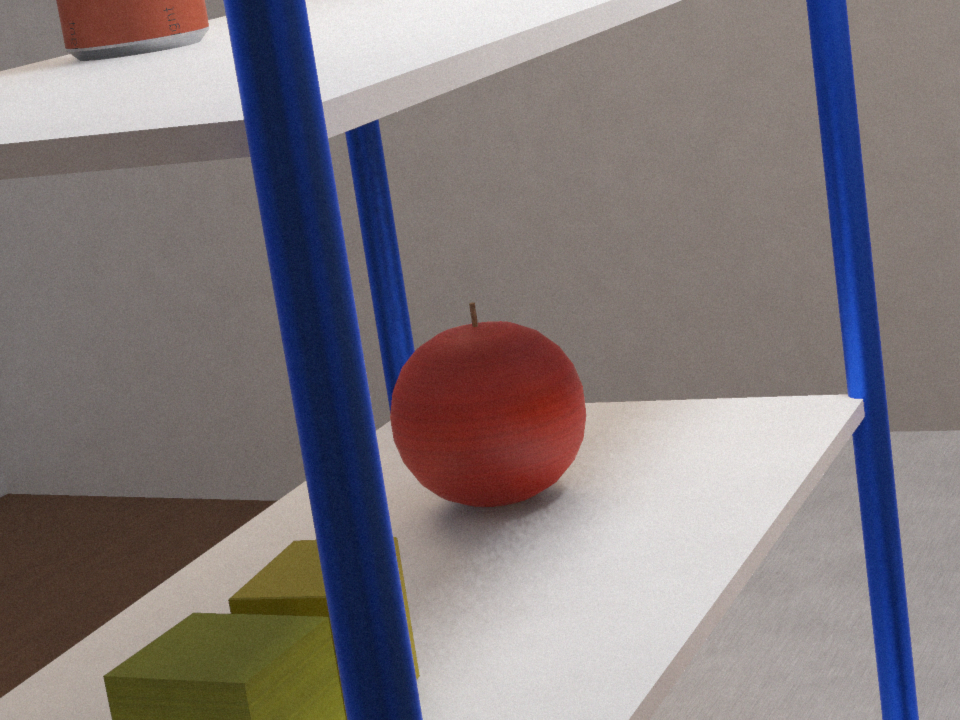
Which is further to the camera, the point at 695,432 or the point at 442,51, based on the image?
the point at 695,432

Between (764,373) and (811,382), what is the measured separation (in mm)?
97

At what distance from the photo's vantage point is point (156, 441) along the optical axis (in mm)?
4790

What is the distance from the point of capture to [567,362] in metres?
0.86

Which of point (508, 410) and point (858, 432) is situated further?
point (858, 432)

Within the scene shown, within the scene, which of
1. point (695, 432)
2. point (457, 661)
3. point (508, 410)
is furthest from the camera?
point (695, 432)

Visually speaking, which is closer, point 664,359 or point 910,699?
point 910,699

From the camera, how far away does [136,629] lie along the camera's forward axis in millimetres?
784

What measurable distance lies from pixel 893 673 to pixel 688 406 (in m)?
0.16

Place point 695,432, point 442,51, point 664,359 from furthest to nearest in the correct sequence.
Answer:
1. point 664,359
2. point 695,432
3. point 442,51

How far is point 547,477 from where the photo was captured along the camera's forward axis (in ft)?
2.78

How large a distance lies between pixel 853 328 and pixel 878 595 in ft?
0.43

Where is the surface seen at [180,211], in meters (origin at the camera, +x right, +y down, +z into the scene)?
(-0.676, -0.335, 4.569)

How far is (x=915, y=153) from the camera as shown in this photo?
3.73 metres

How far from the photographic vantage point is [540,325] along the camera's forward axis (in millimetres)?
4210

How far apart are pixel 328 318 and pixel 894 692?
1.985 ft

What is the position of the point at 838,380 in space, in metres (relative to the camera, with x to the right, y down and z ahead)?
(0.696, 0.040, 3.930)

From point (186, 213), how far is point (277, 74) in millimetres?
4180

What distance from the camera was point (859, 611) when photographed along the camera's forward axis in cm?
129.3

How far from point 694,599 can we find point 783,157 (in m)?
3.20

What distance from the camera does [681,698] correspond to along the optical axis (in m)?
1.20

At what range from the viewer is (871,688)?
117.7cm

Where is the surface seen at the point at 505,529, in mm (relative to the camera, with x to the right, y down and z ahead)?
(11, 70, 838)
